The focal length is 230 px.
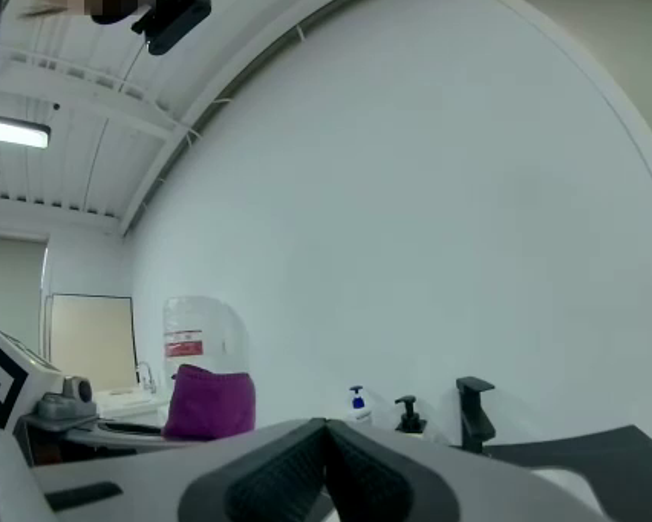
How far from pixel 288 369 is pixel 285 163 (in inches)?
32.62

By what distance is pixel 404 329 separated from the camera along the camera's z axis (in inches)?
22.26

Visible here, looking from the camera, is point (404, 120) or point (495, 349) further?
point (404, 120)

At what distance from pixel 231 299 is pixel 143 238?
2.100 m

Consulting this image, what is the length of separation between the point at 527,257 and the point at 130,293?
3497mm

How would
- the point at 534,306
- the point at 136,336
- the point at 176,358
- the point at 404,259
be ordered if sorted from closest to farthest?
the point at 534,306
the point at 404,259
the point at 176,358
the point at 136,336

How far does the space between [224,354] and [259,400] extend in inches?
11.60

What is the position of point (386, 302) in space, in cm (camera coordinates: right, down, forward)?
(16.5, 11.0, 61.1)

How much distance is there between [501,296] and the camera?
45.7cm

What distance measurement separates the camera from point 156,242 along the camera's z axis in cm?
185.6

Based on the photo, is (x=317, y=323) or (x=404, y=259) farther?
(x=317, y=323)

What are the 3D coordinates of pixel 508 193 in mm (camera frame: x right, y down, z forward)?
(443, -182, 488)

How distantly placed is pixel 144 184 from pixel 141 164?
0.244 meters

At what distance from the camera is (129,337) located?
6.931 ft

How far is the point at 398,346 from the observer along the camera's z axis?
56.5 centimetres

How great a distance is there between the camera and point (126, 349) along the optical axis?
6.662 ft

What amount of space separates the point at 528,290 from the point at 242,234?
41.59 inches

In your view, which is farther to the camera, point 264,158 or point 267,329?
point 264,158

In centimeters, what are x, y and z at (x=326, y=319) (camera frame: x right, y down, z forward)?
(0.3, 18.1, 70.5)

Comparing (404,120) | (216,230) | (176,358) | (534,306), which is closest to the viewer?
(534,306)

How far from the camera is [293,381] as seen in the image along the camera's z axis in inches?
28.83

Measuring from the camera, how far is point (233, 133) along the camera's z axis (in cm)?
131.2

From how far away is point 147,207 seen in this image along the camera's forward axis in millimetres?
2317
